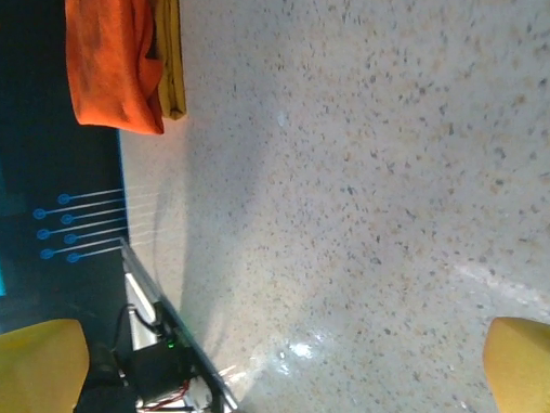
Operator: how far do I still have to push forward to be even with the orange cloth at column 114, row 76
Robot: 34.1 cm
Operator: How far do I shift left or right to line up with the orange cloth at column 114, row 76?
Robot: 16.0 cm left
